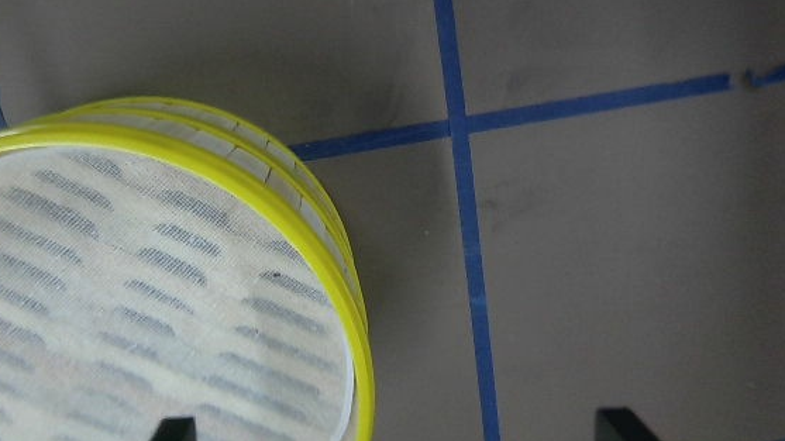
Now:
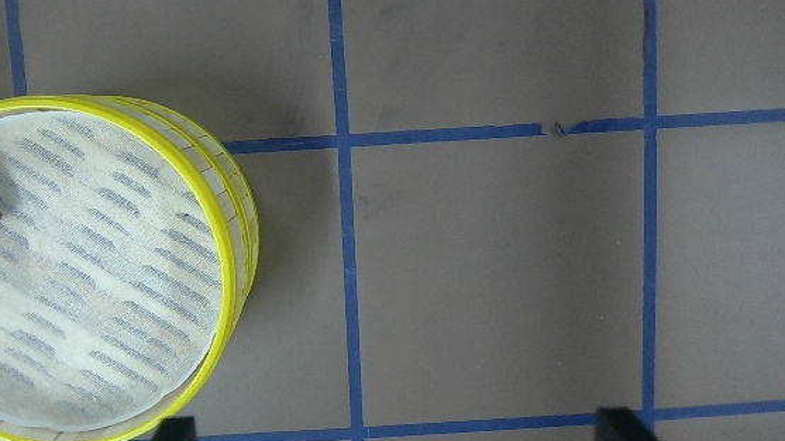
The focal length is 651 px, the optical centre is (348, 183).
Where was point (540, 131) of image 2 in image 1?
[726, 85]
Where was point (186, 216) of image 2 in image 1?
[277, 276]
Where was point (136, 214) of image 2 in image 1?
[201, 283]
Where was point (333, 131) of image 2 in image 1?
[443, 114]
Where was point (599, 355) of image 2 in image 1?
out of view
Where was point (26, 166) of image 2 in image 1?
[23, 231]
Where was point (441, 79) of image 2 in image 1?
[590, 26]
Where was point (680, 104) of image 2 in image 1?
out of view
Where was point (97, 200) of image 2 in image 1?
[140, 269]
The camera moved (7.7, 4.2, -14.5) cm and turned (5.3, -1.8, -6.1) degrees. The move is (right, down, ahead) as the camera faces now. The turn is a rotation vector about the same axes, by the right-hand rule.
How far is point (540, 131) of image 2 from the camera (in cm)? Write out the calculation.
Same point in image 1: (726, 85)
Lens distortion: small
With the camera's turn undone = (726, 85) rotated by (-5.3, 1.8, 6.1) degrees = (756, 187)
Shift in x = 756 - 540 = 216 px
Pixels from centre = 756 - 348 = 408 px
Depth = (focal length · move right - pixels from centre · move ahead) / shift = (651 · 7.7 - 408 · (-14.5)) / 216 = (5012.7 - (-5916)) / 216 = 10928.7 / 216 = 50.6 cm
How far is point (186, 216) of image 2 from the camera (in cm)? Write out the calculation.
Same point in image 1: (277, 276)
Lens distortion: small
With the camera's turn undone = (277, 276) rotated by (-5.3, 1.8, 6.1) degrees = (284, 331)
Shift in y = 331 - 216 = 115 px
Pixels from centre = 331 - 183 = 148 px
Depth = (focal length · move down - pixels from centre · move ahead) / shift = (651 · 4.2 - 148 · (-14.5)) / 115 = (2734.2 - (-2146)) / 115 = 4880.2 / 115 = 42.4 cm
